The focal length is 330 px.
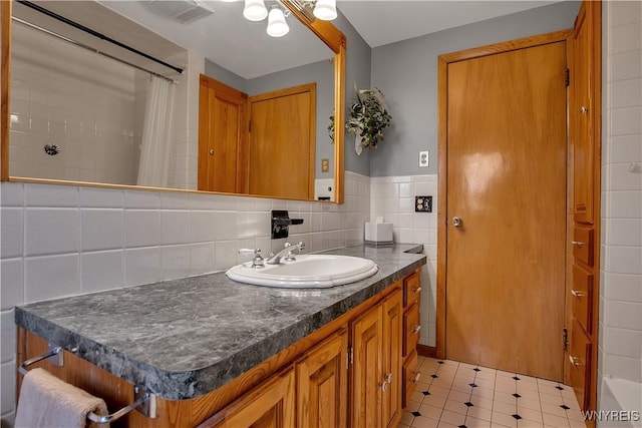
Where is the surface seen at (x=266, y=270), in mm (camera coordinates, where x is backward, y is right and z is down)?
(-1201, -201, 206)

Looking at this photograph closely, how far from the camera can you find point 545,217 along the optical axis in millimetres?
2010

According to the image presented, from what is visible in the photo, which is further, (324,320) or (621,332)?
(621,332)

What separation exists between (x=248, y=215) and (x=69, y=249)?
0.63 metres

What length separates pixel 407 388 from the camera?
5.13ft

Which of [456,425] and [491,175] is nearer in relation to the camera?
[456,425]

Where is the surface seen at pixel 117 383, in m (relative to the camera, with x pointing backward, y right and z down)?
(-0.56, -0.35, 0.29)

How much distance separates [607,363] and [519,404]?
52cm

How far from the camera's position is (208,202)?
1.18 meters

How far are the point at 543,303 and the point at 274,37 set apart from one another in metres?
2.16

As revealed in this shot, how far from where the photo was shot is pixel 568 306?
1.94m

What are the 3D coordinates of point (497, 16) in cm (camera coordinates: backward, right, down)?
(-215, 116, -130)

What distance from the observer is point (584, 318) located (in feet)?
5.32

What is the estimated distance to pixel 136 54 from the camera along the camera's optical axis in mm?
995

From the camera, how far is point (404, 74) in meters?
2.42

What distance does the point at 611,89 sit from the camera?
1.45 m

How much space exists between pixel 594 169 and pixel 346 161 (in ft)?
4.19

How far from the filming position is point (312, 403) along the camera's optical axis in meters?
0.80

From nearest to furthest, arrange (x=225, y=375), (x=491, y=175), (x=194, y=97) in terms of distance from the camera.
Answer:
(x=225, y=375) < (x=194, y=97) < (x=491, y=175)

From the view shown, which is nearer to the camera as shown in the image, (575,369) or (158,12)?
(158,12)

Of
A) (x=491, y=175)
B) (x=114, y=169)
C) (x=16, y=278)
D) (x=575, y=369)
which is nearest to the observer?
(x=16, y=278)

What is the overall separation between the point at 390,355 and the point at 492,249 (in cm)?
120

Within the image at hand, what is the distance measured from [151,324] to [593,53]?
208 centimetres
